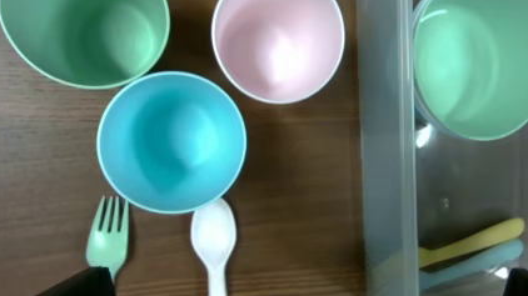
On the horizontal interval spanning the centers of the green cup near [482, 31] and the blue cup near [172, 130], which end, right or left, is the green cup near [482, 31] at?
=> Right
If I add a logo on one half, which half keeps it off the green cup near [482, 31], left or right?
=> Left
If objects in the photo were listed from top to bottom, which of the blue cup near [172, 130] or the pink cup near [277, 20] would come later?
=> The blue cup
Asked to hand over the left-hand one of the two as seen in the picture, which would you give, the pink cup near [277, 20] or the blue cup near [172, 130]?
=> The blue cup
